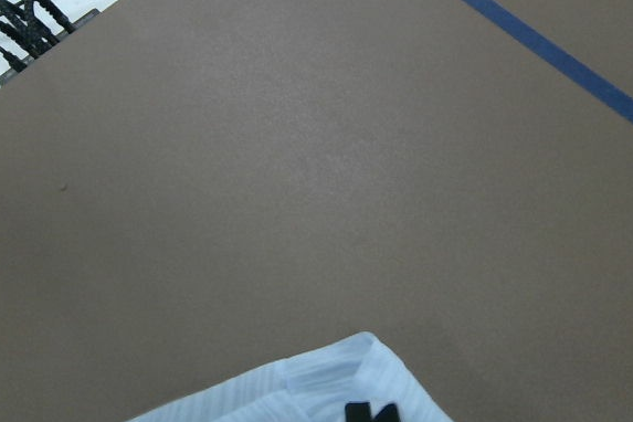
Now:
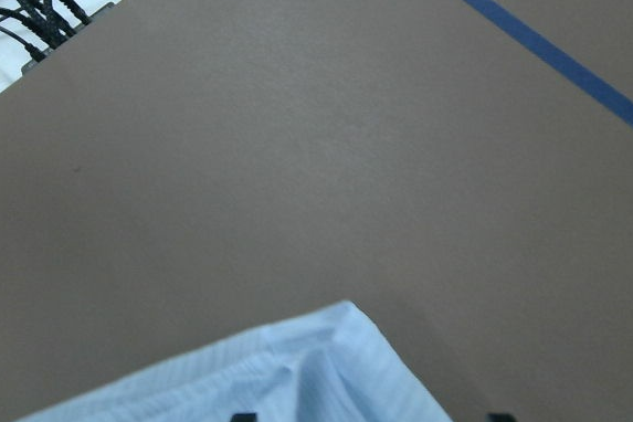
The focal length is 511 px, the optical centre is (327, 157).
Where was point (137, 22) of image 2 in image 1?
[127, 30]
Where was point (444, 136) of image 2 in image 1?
[462, 151]
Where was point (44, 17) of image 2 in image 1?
[25, 23]
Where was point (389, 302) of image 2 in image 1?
[410, 331]
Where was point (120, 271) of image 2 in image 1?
[114, 301]
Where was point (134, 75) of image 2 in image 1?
[125, 87]
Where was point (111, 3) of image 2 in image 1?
[95, 10]
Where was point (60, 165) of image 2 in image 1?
[44, 184]
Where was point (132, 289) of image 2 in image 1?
[126, 321]
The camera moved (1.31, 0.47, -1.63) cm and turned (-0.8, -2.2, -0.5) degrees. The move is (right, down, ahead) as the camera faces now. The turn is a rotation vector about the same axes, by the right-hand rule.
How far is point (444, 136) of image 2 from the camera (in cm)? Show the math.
Same point in image 1: (462, 151)
Lens distortion: small
Corrected for the turn = (462, 151) rotated by (0.8, 2.2, 0.5) degrees = (483, 145)
Shift in x = 483 - 444 = 39 px
Pixels from centre = 483 - 327 = 156 px
Depth = (focal length * move right - pixels from centre * move ahead) / shift = (511 * 1.31 - 156 * (-1.63)) / 39 = (669.41 - (-254.28)) / 39 = 923.69 / 39 = 23.7 cm
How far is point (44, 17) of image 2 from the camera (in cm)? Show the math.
Same point in image 1: (25, 23)
Lens distortion: small
Corrected for the turn = (25, 23) rotated by (0.8, 2.2, 0.5) degrees = (51, 16)
Shift in x = 51 - 44 = 7 px, too small to triangulate
Depth by eye ~ 35.2 cm
